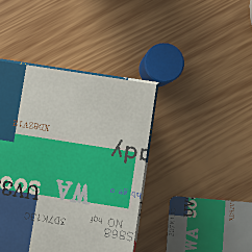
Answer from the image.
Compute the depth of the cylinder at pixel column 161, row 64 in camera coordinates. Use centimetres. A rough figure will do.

21 cm

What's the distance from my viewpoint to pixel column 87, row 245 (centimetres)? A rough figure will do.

14 cm

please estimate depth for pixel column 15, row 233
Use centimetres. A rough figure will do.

14 cm

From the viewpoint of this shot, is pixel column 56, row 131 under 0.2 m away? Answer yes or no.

yes

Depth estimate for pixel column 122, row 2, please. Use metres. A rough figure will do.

0.23 m

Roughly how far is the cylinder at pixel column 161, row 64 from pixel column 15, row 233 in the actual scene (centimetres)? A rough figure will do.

10 cm

